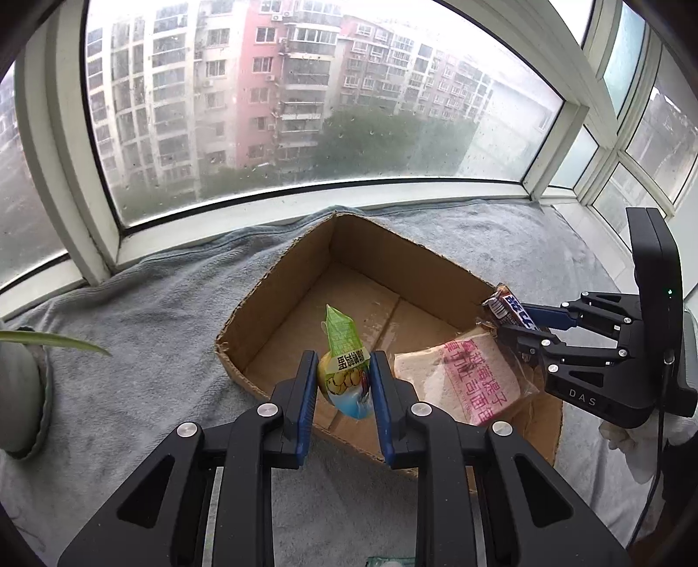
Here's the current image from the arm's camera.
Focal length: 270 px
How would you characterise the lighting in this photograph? The scene is lit by daylight entering through the large windows, and the view outside appears bright and pale.
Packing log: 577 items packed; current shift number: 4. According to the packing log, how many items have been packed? 577 items
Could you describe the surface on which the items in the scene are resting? The items rest on a grey fabric covering beside large windows.
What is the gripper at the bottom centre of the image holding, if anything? A small green and blue snack packet
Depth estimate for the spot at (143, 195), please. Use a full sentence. In camera coordinates, the spot at (143, 195) has a depth of 8.3 in.
